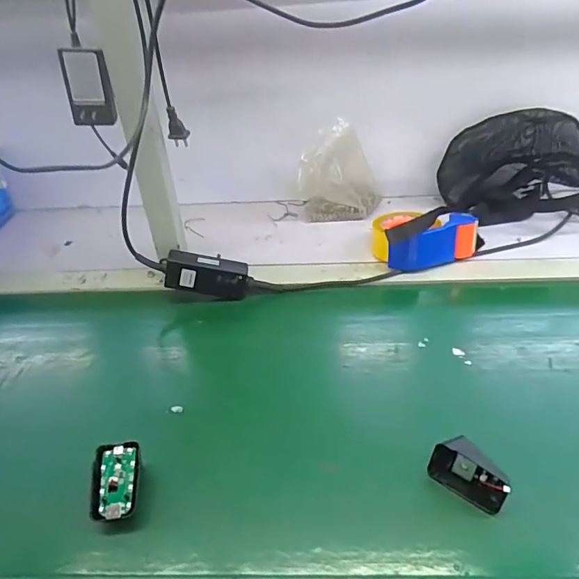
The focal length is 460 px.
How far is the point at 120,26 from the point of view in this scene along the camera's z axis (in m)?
0.538

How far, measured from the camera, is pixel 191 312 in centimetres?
67.7

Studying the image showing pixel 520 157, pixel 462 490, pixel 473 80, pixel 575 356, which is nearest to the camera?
pixel 462 490

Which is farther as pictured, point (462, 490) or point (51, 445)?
point (51, 445)

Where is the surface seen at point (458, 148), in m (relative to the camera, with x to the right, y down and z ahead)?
(0.305, -0.254, 0.823)

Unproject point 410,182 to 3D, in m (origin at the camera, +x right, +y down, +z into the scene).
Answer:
(0.266, -0.235, 1.007)

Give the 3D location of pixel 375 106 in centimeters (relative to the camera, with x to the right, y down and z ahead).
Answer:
(18.1, -38.4, 96.1)

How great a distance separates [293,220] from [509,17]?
570mm

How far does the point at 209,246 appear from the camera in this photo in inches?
31.71

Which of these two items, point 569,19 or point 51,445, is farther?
point 569,19

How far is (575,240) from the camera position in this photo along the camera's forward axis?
0.756 meters

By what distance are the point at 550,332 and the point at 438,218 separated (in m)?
0.238

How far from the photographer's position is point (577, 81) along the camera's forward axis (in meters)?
0.918

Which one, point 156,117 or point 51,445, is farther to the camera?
point 51,445

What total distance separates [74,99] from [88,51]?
0.182 ft

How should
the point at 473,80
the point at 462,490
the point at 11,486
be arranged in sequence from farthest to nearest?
the point at 473,80
the point at 11,486
the point at 462,490

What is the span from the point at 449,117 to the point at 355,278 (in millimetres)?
490

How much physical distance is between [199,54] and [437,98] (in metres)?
0.495

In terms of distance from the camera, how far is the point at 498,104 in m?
0.961

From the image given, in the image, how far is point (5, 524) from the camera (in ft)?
2.086

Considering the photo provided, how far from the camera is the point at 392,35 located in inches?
35.51

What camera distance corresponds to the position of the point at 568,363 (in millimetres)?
557

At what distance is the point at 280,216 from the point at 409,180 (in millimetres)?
324
